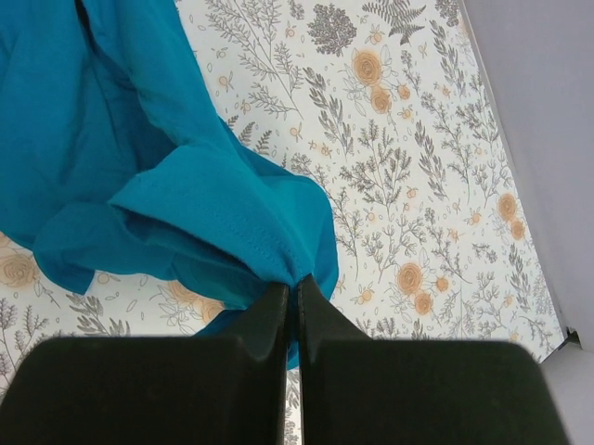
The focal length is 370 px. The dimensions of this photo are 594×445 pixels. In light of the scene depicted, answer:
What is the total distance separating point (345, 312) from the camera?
42.1 centimetres

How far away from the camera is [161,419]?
2.9 centimetres

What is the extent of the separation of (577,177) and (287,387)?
58.2cm

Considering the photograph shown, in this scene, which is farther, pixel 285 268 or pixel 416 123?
pixel 416 123

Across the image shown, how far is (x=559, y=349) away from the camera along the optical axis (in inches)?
23.95

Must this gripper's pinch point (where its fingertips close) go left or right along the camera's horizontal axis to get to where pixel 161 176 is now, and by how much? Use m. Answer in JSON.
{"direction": "left", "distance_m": 0.050}

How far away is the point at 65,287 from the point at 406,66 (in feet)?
1.445

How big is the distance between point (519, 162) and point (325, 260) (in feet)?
1.189

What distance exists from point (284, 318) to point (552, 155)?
22.12 inches

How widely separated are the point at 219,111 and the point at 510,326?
500 mm

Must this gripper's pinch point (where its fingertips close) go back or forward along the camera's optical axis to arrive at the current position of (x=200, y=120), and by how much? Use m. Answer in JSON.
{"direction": "forward", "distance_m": 0.078}

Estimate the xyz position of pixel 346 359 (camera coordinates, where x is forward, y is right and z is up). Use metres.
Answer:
(0.032, 0.004, -0.012)

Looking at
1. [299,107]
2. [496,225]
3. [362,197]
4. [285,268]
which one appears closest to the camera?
[285,268]

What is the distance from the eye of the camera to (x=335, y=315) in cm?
9.2

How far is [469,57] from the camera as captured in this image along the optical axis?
19.51 inches

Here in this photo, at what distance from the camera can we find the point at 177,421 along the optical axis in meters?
0.029

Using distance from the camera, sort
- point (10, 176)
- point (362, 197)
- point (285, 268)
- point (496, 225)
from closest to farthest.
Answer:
point (285, 268) → point (10, 176) → point (362, 197) → point (496, 225)

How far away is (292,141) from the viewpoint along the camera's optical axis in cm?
39.3

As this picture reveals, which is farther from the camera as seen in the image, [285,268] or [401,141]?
[401,141]

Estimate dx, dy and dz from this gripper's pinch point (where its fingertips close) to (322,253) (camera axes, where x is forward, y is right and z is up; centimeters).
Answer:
(23.7, 2.8, -0.9)

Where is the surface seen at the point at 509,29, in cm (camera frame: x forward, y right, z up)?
(47.9, 28.2, 26.3)

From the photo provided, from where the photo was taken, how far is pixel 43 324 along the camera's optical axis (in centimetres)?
30.4

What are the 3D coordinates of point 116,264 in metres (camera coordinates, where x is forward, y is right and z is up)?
(0.289, -0.144, -0.030)

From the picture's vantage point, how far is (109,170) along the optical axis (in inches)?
12.36

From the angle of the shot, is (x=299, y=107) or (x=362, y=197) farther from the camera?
(x=362, y=197)

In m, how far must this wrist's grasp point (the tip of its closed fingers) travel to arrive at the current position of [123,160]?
0.239

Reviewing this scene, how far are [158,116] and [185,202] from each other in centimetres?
12.2
